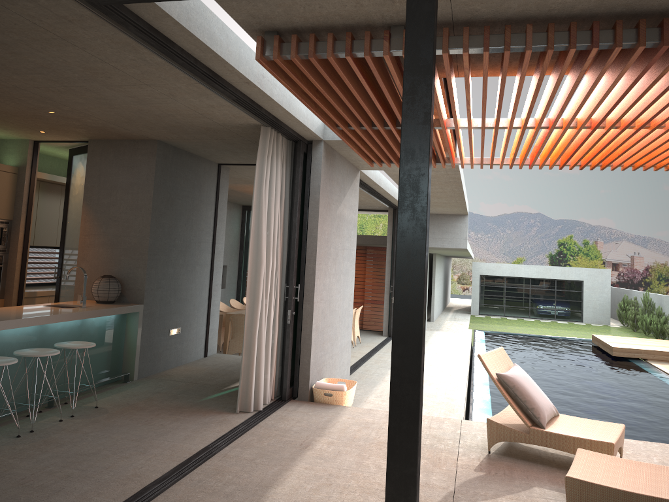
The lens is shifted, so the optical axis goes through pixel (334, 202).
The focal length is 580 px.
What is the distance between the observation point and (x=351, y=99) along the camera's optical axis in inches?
174

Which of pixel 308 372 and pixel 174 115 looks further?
pixel 308 372

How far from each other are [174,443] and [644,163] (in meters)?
5.34

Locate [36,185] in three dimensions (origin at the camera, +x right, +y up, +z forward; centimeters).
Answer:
(-431, 25, 836)

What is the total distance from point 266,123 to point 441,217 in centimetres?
1073

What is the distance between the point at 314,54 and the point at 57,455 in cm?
354

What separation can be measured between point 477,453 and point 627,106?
3097mm

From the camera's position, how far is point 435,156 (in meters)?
6.93

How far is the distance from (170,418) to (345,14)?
4130 mm

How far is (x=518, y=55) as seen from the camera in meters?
3.71

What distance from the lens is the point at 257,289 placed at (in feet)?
19.5

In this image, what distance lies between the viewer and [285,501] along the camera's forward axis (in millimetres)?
3798

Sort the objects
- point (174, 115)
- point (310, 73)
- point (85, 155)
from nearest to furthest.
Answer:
point (310, 73), point (174, 115), point (85, 155)

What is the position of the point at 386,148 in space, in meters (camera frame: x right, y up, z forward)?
(0.55, 0.58, 6.13)

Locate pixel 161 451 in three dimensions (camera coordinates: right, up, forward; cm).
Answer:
(-136, -196, 455)

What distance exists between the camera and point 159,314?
7413 millimetres

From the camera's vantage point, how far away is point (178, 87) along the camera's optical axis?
4869 mm

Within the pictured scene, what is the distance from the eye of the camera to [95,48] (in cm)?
401

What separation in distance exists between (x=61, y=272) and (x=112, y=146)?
2048 millimetres

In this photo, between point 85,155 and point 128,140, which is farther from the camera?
point 85,155

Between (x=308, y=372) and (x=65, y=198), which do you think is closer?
(x=308, y=372)

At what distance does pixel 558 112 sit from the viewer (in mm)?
4313

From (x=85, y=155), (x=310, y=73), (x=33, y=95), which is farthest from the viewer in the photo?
(x=85, y=155)
